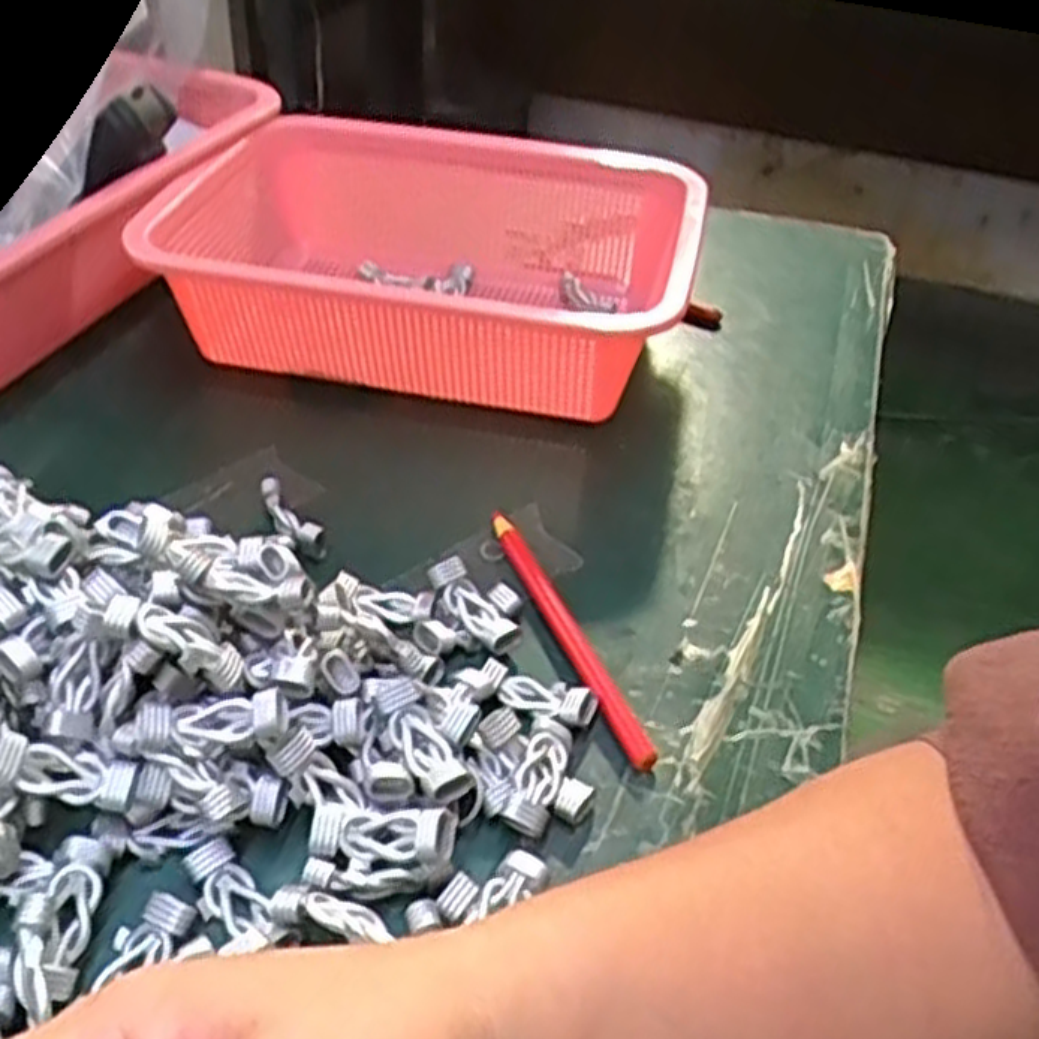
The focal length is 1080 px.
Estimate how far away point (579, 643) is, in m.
0.418
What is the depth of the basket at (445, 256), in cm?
57.4
